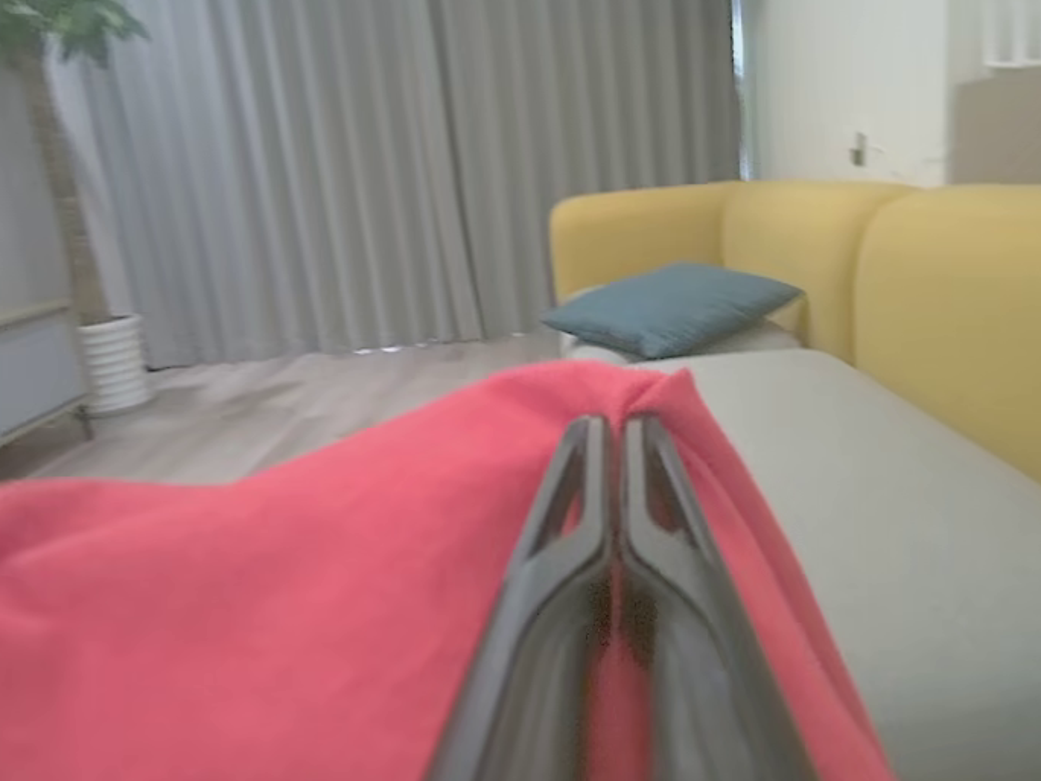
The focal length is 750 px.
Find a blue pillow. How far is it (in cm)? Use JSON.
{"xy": [681, 306], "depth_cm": 173.2}
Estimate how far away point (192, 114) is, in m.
3.403
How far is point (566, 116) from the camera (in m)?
3.553
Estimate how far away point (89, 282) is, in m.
2.930
